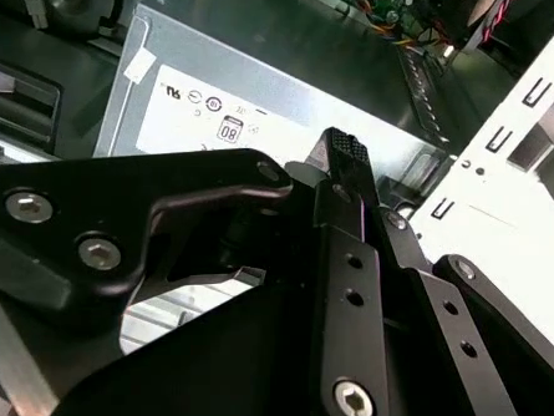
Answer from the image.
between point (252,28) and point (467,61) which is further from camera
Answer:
Point (467,61).
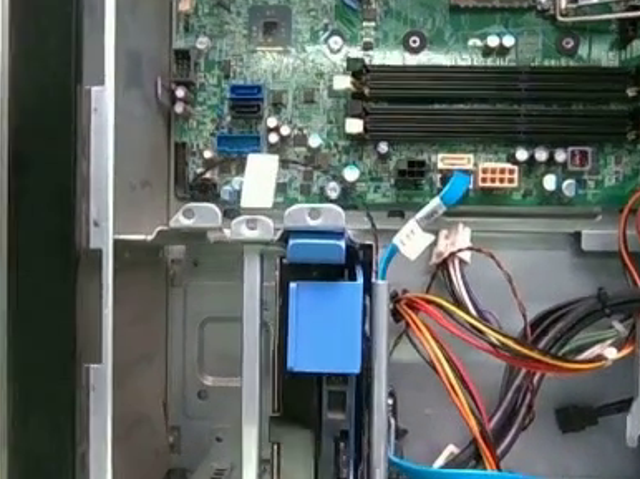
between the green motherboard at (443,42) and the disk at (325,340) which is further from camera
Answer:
The green motherboard.
